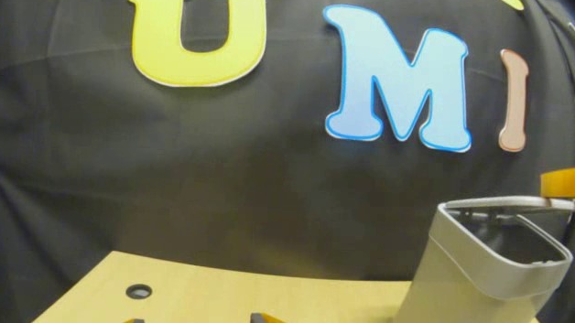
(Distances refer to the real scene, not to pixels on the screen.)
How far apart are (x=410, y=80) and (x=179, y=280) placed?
747 mm

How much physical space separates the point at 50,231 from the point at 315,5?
96.1 cm

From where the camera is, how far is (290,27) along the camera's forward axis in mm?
579

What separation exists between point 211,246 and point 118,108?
17.00 inches

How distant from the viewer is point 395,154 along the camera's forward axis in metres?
0.625

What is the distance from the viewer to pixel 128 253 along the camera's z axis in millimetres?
647

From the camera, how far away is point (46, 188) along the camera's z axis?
0.579 m

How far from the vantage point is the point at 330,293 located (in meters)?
0.643

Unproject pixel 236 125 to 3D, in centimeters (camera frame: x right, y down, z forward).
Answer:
(-10.3, -8.5, 60.1)

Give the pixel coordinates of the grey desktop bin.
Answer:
(461, 313)

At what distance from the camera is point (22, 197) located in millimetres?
569

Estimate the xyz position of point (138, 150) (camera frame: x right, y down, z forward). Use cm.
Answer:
(-32.7, -3.4, 59.0)

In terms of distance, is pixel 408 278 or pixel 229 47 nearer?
pixel 229 47

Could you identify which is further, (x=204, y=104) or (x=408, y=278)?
(x=408, y=278)

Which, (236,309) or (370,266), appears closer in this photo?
(236,309)

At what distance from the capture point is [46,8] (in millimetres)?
500

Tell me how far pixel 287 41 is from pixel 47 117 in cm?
62.2

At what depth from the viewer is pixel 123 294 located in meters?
0.491

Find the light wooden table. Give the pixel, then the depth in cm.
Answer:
(194, 295), 55.1 cm
